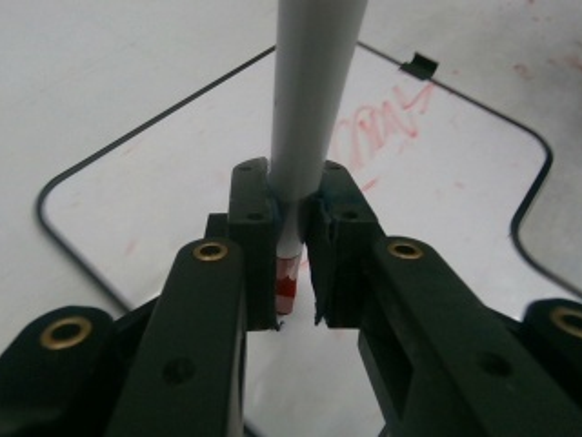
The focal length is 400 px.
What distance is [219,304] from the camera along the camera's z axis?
62 mm

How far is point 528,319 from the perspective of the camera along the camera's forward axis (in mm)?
64

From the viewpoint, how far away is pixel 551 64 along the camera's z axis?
268 millimetres

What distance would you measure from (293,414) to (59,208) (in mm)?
119

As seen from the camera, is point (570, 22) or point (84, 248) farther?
point (570, 22)

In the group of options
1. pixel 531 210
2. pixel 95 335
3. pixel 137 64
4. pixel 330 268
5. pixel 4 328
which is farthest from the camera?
pixel 137 64

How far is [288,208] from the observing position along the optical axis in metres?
0.096

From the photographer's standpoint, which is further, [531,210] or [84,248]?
[531,210]

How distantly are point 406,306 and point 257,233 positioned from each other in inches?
1.29

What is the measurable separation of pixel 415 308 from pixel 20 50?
253 millimetres

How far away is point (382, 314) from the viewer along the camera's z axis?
0.253ft

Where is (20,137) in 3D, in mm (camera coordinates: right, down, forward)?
(-127, -38, 175)

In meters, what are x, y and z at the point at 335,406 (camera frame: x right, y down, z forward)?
(0.014, 0.060, 0.126)

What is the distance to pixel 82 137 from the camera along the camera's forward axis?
0.180 m

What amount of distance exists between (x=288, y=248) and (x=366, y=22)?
0.227 metres

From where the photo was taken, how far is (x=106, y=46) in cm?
22.3

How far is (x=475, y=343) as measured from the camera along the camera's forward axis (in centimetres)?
5.6
